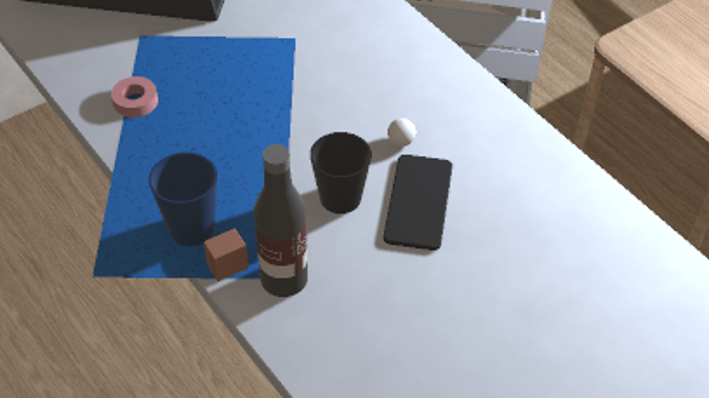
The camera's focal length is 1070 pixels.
need distance the spot at pixel (551,322) to the phone at (417,202)
Give it in metres. Answer: That's roughly 0.25 meters.
Quick one: depth of the spot at pixel (551,322)? Give it in metres. Answer: I'd say 1.33 meters.
What's the range from the camera to the spot at pixel (447,181)? Give it in metres. Answer: Around 1.46 meters.
please estimate depth for the phone at (417,202)
Give it in metres. Answer: Its depth is about 1.44 meters.
How far off is the cup at (181,186) from the spot at pixel (259,230)? Give it in metres. Answer: Around 0.19 meters, point to point.
